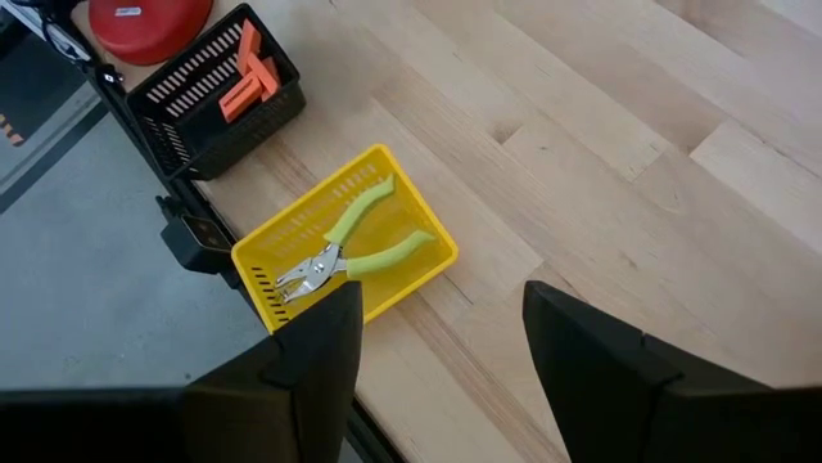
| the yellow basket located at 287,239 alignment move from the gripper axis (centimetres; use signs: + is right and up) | [-11.7, -7.9] |
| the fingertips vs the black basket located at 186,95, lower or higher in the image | lower |
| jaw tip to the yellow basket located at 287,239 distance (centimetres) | 27.6 |
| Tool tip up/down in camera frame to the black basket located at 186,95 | up |
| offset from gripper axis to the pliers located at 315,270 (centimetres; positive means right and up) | [-8.6, -9.2] |
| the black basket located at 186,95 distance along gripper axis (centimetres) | 35.3 |
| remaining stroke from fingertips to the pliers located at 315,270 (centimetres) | 20.5 |
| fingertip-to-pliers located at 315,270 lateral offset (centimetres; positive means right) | -8.6 |
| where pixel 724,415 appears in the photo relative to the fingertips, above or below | below |
